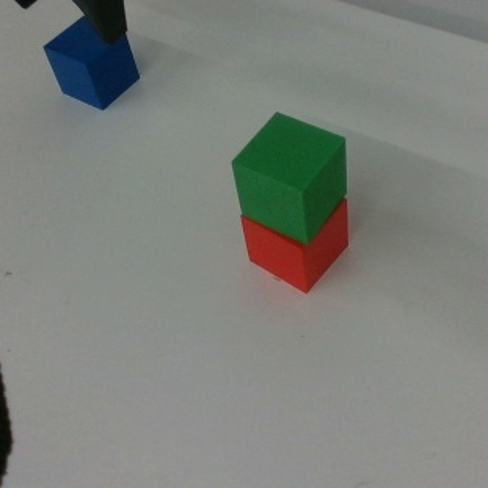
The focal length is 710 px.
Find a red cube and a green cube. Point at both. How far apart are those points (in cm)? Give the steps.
Red cube: pixel (292, 250), depth: about 44.4 cm
Green cube: pixel (291, 173), depth: about 40.3 cm
Gap in the image plane: about 4.6 cm
Depth gap = 44.4 - 40.3 = 4.1 cm
Total distance = sqrt(gap in the image plane^2 + depth gap^2) = sqrt(4.6^2 + 4.1^2) = 6.2 cm
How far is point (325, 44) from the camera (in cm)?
63.9
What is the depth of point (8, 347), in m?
0.47
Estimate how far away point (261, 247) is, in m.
0.47
